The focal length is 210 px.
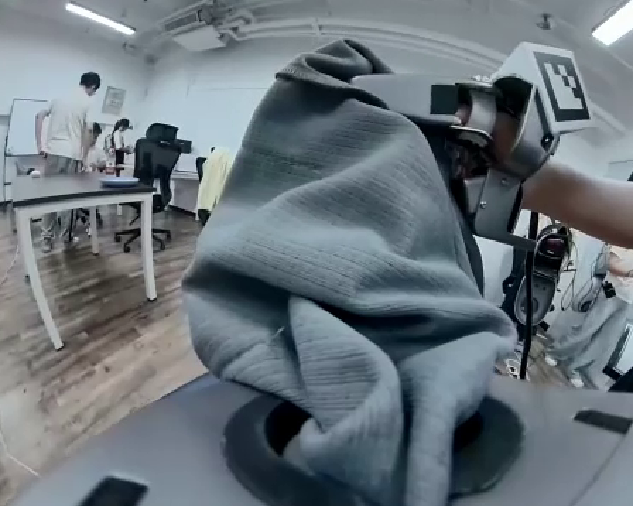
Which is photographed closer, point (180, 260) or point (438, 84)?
point (438, 84)

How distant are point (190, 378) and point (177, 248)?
1.769 m

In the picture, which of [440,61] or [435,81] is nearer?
[435,81]

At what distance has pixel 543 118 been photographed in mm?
67

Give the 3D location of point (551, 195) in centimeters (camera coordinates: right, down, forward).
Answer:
(17.6, -4.6, 9.8)

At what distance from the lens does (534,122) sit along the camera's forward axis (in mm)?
70

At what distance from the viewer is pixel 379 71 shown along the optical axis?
11.7cm

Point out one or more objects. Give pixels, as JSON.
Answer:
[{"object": "cloth", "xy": [355, 315]}]

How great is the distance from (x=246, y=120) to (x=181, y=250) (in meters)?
1.974

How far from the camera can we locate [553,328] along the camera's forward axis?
56.78 inches

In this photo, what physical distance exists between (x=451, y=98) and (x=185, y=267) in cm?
224.7

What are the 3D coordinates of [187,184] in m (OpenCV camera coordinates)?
(-2.212, -1.127, 3.408)

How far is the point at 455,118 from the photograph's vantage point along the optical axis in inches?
3.71

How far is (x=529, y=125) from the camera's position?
72mm

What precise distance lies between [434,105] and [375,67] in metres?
0.056

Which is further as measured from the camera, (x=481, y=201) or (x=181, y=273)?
(x=181, y=273)

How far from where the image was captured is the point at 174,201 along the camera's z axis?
360.9cm

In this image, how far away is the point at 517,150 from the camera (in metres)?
0.081
